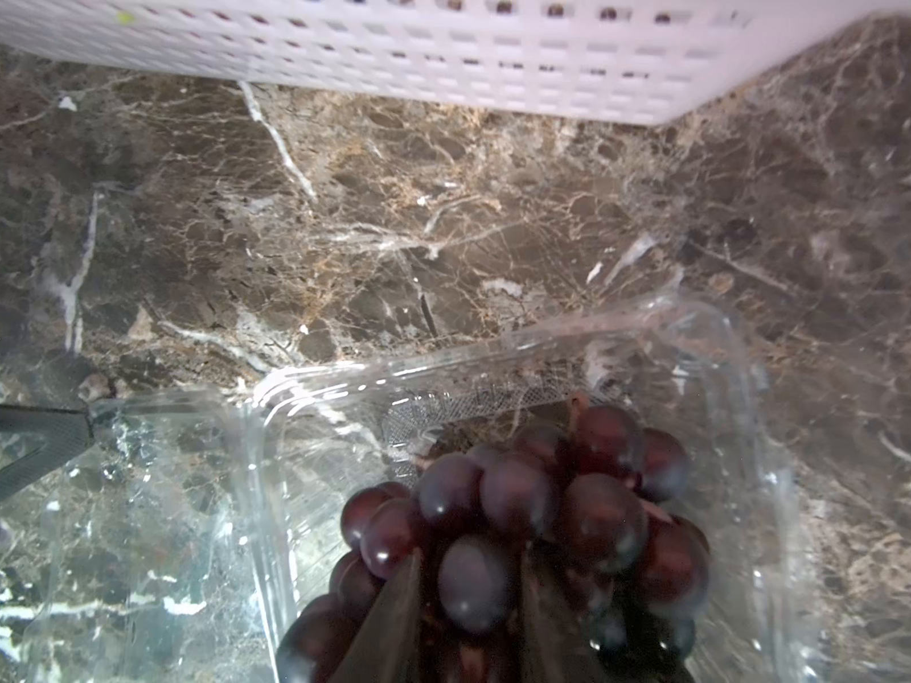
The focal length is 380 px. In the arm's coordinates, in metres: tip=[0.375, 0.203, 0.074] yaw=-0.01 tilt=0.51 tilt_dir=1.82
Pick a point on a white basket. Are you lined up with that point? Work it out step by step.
White basket: at (628, 60)
Where the gripper would land: (467, 569)
Error right in the image ≈ 0.039 m
Error up in the image ≈ 0.116 m
Image right, in the arm's axes = (cos(yaw), sin(yaw)) = (cos(-0.01), sin(-0.01)) = (1.000, -0.010)
Image up, in the arm's axes = (-sin(yaw), cos(yaw)) = (0.010, 1.000)
Move = error right × image right + error up × image up = 0.039 × (1.000, -0.010) + 0.116 × (0.010, 1.000) = (0.040, 0.116) m
New position = tip + move = (0.375, 0.203) + (0.040, 0.116) = (0.415, 0.319) m
Distance to move = √(0.040² + 0.116²) = 0.123 m
Lined up (within 0.02 m)? 0.123 ≥ 0.02, so no
